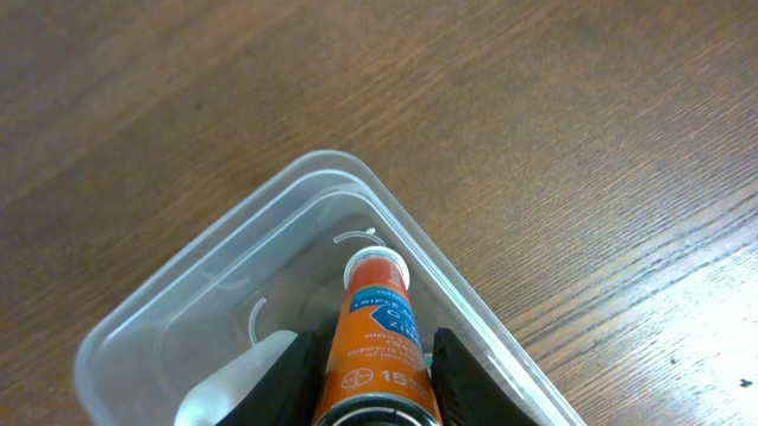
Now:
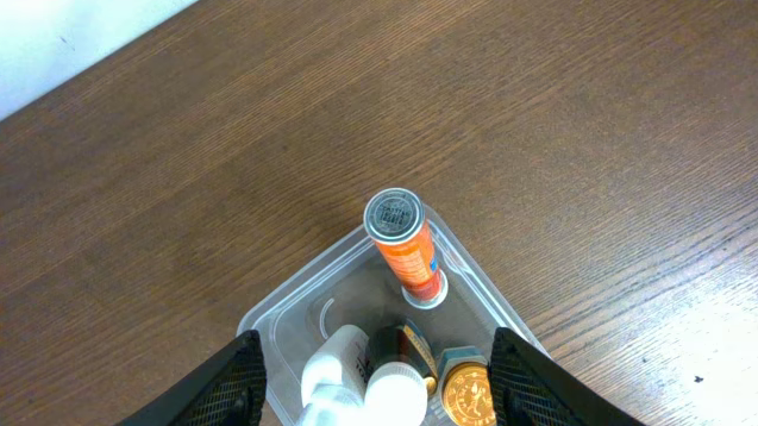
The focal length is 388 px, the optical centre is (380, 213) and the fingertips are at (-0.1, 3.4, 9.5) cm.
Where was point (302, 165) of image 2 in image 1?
[221, 128]
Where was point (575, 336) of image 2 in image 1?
[581, 333]
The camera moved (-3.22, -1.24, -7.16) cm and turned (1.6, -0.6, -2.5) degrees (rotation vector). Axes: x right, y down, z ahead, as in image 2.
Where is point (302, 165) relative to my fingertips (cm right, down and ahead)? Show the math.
Same point in image 1: (221, 128)
Lens distortion: small
With the camera's turn undone = (221, 128) rotated by (-1.6, 0.6, 2.5) degrees = (230, 133)
Shift in x = 230 - 302 = -72 px
Pixels from centre = 230 - 380 = -150 px
Depth = (focal length * move right - pixels from centre * move ahead) / shift = (388 * (-3.22) - (-150) * (-7.16)) / (-72) = (-1249.36 - 1074) / (-72) = -2323.36 / (-72) = 32.3 cm
Right of the camera = (x - centre x) * depth / focal length = (302 - 380) * 32.3 / 388 = -6.5 cm
Down from the camera = (y - centre y) * depth / focal length = (165 - 213) * 32.3 / 388 = -4.0 cm
From the fingertips = (right, down, depth) - fingertips = (-6.5, -4.0, 32.3) - (-0.1, 3.4, 9.5) = (-6.4, -7.4, 22.8) cm
Between the fingers? no
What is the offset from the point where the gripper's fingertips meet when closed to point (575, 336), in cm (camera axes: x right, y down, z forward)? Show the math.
Same point in image 1: (581, 333)
Lens distortion: small
With the camera's turn undone = (581, 333) rotated by (-1.6, 0.6, 2.5) degrees = (582, 355)
Shift in y = 355 - 336 = 19 px
Pixels from centre = 355 - 213 = 142 px
Depth = (focal length * move down - pixels from centre * move ahead) / shift = (388 * (-1.24) - 142 * (-7.16)) / 19 = (-481.12 - (-1016.72)) / 19 = 535.6 / 19 = 28.2 cm
Right of the camera ≈ 14.3 cm
Down from the camera ≈ 9.0 cm
From the fingertips = (right, down, depth) - fingertips = (14.3, 9.0, 28.2) - (-0.1, 3.4, 9.5) = (14.4, 5.6, 18.7) cm
Between the fingers? no
